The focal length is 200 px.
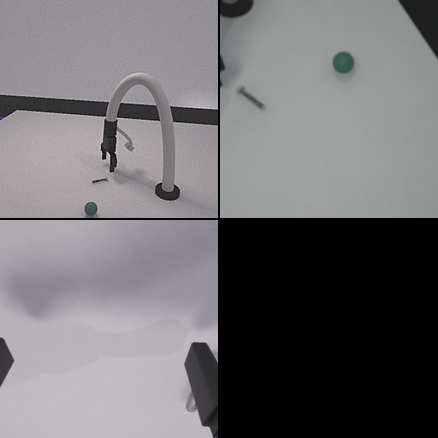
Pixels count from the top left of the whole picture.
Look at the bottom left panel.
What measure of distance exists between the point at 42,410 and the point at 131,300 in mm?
171

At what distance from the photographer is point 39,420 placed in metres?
0.240

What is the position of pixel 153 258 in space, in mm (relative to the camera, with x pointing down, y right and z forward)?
(-34, 22, 96)

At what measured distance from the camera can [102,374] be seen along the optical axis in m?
0.165

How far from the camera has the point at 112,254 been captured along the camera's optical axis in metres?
0.097

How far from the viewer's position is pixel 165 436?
0.241 meters

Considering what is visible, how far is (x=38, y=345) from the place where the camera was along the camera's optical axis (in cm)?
14.8

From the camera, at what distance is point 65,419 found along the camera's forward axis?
0.231 m

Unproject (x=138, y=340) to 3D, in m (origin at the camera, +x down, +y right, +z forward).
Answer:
(0.008, 0.020, 0.135)

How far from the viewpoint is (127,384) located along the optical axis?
0.171m

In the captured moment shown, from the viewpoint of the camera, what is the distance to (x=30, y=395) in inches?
7.90

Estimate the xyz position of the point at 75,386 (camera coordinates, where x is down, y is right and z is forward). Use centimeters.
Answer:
(5.1, -2.9, 18.1)

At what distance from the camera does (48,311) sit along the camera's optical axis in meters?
0.126
